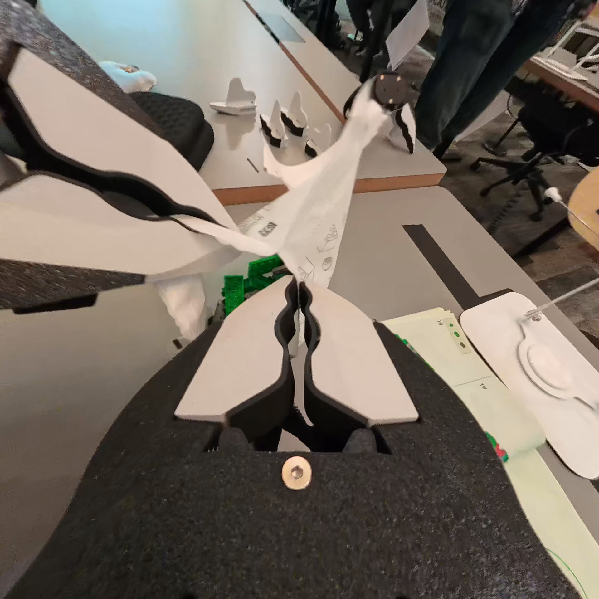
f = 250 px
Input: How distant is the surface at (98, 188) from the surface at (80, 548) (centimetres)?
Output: roughly 10.6 centimetres
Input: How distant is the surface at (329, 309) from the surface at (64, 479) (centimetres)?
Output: roughly 27.3 centimetres
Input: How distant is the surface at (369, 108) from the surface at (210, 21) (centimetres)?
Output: roughly 100.3 centimetres
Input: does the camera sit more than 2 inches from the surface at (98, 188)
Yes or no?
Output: Yes.
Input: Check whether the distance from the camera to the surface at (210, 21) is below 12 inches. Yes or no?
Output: No.
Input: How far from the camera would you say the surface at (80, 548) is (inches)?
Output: Close to 1.6 inches.
